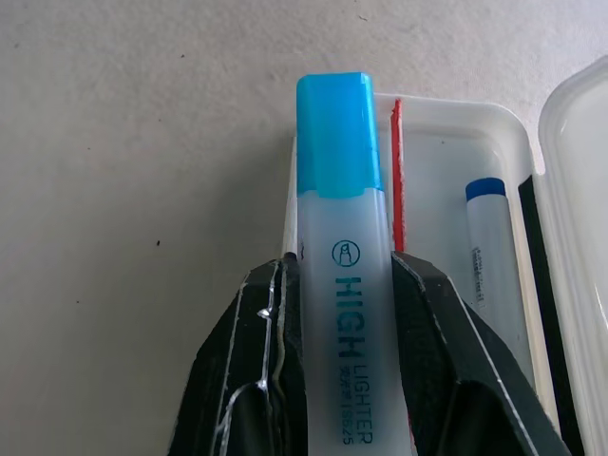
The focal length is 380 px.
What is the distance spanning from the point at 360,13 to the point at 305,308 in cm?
15.8

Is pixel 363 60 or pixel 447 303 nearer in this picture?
pixel 447 303

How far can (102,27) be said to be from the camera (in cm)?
16.8

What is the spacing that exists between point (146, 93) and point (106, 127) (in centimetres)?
2.2

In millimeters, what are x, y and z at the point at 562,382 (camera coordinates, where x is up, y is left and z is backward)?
(-45, -77, -108)

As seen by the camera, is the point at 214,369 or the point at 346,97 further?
the point at 346,97

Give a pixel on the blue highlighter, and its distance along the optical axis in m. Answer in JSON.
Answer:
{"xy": [340, 237], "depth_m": 0.090}

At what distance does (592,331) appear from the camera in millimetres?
103

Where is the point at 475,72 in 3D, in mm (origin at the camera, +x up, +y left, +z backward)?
(73, -84, -175)

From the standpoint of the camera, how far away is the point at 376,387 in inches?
3.17

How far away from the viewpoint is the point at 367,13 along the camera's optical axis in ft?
0.59

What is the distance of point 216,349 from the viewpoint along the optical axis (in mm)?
62

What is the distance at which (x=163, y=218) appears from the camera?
0.443 ft

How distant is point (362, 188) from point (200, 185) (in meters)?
0.07

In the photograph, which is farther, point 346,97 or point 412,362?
point 346,97

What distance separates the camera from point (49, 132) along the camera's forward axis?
0.480 feet

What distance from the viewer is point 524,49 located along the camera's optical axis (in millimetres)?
184

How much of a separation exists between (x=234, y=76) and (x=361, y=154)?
0.09 meters
